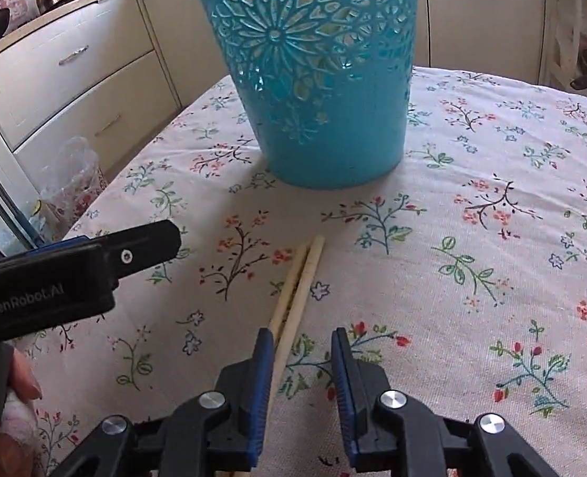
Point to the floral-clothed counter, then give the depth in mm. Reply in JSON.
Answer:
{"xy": [540, 235], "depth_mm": 141}

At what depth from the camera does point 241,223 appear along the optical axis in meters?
0.192

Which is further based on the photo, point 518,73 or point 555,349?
point 518,73

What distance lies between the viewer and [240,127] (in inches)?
11.12

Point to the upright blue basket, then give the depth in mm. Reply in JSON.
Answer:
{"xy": [319, 66], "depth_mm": 136}

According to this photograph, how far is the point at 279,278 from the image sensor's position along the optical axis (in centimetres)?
15.8

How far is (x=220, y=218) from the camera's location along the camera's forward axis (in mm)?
198

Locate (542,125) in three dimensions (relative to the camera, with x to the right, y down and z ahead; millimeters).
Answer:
(222, -107, 213)

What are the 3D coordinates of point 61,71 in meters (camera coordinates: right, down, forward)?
(-0.828, -0.613, 0.816)

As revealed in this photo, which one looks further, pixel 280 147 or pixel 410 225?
pixel 280 147

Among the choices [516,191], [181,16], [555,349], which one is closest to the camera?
[555,349]

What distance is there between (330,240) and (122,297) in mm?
123

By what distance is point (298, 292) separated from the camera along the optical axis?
0.148m

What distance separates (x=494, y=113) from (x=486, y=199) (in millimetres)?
131

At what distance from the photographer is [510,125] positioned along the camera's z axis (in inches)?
8.57

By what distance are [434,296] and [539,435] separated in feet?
0.260

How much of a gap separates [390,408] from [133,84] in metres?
1.453

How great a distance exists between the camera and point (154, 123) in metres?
1.308

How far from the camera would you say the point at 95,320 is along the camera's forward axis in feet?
0.521
